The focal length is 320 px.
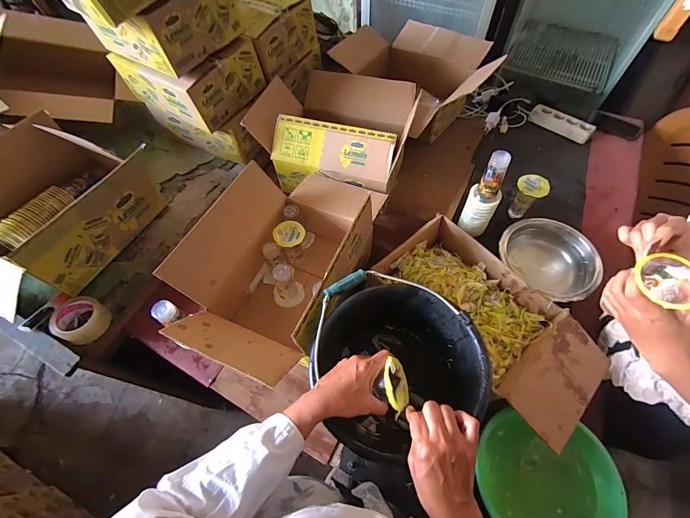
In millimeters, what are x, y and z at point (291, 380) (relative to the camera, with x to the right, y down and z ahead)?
(-120, 275, 716)

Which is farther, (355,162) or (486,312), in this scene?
(355,162)

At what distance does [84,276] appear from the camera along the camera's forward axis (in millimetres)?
769

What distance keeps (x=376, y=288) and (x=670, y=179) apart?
52.03 inches

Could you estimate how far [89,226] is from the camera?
0.726 metres

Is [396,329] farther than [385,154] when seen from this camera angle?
No

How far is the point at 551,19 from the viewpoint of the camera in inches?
54.31

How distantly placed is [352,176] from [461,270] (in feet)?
1.203

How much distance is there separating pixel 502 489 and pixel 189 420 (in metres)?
1.175

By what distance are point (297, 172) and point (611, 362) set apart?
83.7 cm

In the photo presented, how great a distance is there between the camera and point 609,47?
1303mm

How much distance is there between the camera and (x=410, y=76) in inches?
46.04

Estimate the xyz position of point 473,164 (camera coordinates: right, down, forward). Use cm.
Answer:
(41.0, -30.2, 101.6)

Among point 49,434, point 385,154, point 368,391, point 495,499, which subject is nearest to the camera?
point 368,391

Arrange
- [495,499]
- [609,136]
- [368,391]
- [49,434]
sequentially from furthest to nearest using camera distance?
1. [49,434]
2. [609,136]
3. [495,499]
4. [368,391]

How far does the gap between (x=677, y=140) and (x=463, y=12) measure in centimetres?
87.8

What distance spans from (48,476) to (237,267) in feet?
3.988

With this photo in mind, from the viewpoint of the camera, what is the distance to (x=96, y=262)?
783 mm

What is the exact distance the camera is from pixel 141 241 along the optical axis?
34.26 inches

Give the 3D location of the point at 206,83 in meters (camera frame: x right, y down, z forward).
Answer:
(-0.344, -0.436, 0.789)

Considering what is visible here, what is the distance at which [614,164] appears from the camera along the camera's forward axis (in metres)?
0.934

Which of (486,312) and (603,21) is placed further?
(603,21)

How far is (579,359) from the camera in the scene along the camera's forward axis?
2.001ft
